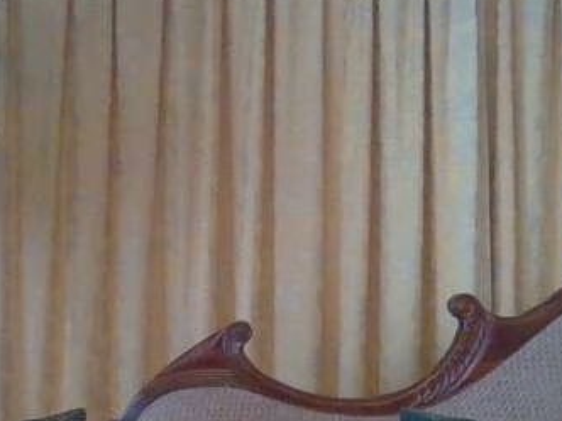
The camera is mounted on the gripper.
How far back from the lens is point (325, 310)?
Point (325, 310) appears at a camera distance of 2.17 metres.
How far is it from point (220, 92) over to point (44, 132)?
From point (220, 92) to point (44, 132) it is 0.61 metres.
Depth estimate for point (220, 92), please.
Looking through the camera, point (220, 92) is about 2.23 metres away.
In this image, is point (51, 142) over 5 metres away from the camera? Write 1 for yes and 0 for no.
0
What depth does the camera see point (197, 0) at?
From the lens, point (197, 0) is about 2.26 metres away.
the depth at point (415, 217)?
The estimated depth of point (415, 217) from the camera is 2.18 metres.
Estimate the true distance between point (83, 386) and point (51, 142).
Measured in 3D, the distance from point (83, 386) to point (51, 142) is 0.83 metres.
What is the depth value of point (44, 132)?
Point (44, 132) sits 2.20 metres from the camera.
